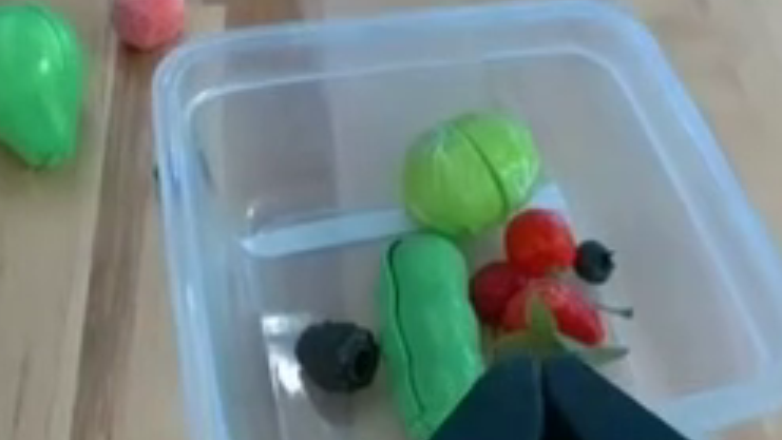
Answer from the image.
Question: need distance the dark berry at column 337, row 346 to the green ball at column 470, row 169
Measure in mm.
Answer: 79 millimetres

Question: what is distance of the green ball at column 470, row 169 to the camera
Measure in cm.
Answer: 35.8 centimetres

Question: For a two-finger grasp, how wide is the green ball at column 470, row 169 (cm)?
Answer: 5.1 centimetres

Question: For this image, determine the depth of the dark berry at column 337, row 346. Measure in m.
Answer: 0.326 metres

